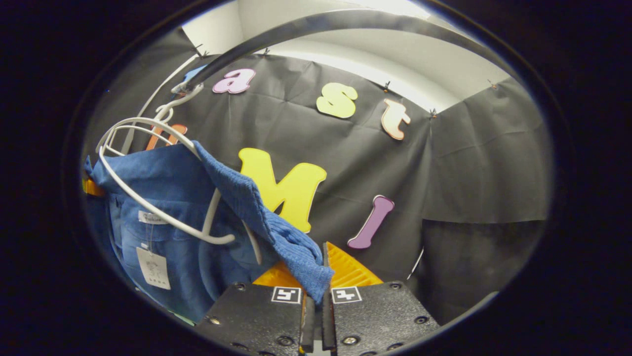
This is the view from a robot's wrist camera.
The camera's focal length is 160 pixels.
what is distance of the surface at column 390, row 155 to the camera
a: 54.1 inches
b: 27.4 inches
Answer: b
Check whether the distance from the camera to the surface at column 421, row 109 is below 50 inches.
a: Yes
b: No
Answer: a
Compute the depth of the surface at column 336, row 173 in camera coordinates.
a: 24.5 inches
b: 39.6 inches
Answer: a
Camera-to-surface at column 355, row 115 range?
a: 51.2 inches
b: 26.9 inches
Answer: b
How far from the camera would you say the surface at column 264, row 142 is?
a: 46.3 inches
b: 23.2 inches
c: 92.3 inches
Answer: b
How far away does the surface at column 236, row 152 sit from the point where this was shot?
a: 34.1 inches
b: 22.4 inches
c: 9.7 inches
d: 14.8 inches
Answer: b
